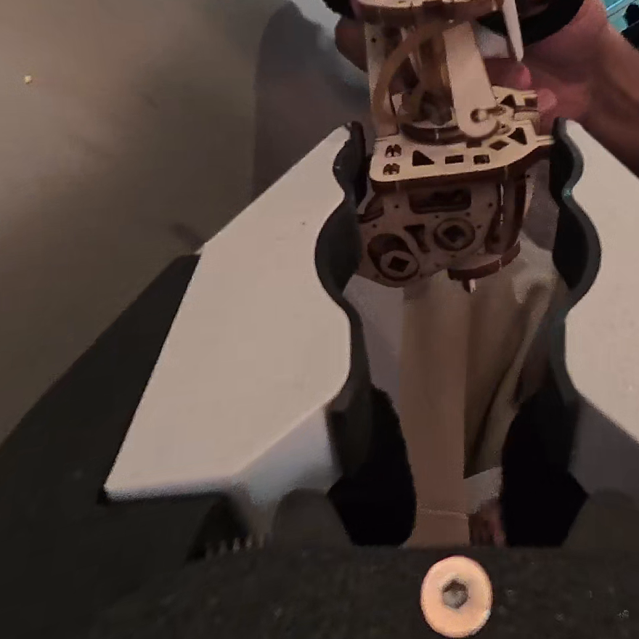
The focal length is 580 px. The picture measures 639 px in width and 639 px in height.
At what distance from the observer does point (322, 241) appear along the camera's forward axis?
0.322 feet

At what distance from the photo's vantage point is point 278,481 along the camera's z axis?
7.3 centimetres

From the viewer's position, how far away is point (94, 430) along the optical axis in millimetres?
80

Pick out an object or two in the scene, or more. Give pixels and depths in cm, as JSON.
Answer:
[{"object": "pale wooden model", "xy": [432, 97], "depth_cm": 11.7}]

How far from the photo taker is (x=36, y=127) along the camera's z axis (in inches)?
6.02

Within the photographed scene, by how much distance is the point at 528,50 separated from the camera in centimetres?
22.6

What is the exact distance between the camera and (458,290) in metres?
0.26
